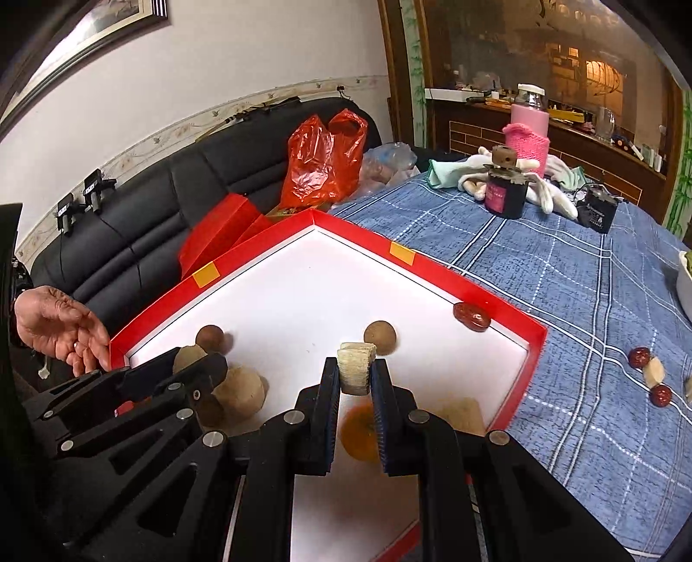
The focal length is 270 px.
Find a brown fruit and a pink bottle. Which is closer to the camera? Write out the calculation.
Brown fruit: at (380, 332), depth ≈ 16.7 cm
Pink bottle: at (527, 129), depth ≈ 28.7 cm
Compare the depths: 16.7 < 28.7
Answer: brown fruit
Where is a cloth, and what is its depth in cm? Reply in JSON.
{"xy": [575, 260], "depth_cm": 22.4}
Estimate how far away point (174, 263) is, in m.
0.802
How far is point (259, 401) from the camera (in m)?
0.149
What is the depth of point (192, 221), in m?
0.829
